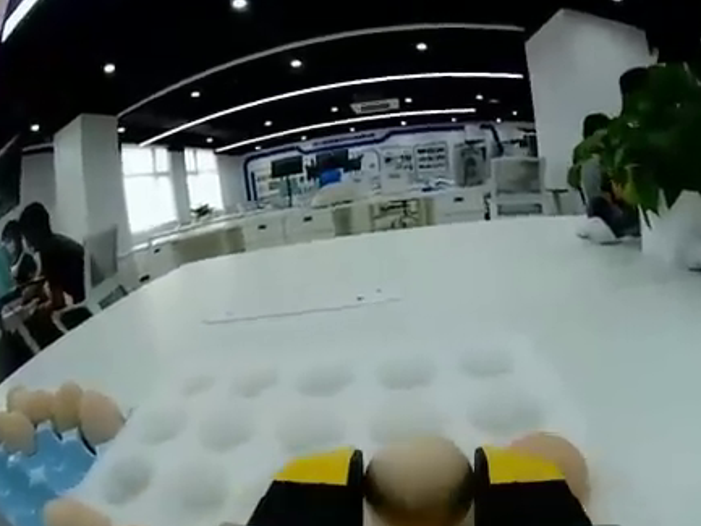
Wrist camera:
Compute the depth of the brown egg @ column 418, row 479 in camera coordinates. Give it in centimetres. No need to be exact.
8 centimetres
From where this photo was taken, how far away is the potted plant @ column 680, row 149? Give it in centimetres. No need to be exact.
28 centimetres
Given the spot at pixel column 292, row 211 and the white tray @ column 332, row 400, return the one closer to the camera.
The white tray @ column 332, row 400
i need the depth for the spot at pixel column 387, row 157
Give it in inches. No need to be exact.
226 inches
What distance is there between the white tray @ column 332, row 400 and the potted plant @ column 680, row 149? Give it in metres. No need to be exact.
0.52 metres
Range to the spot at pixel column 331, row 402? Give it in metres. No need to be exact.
0.20 metres
